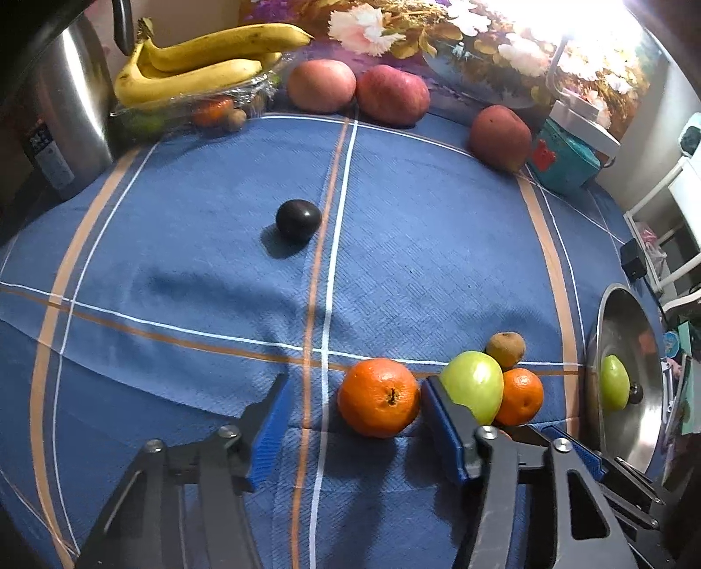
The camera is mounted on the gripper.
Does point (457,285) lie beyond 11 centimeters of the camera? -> Yes.
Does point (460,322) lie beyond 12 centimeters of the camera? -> Yes.
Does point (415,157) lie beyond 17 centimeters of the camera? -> Yes.
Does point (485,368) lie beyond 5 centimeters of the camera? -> Yes.
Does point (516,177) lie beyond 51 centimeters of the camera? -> No.
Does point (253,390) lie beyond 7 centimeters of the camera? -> Yes.
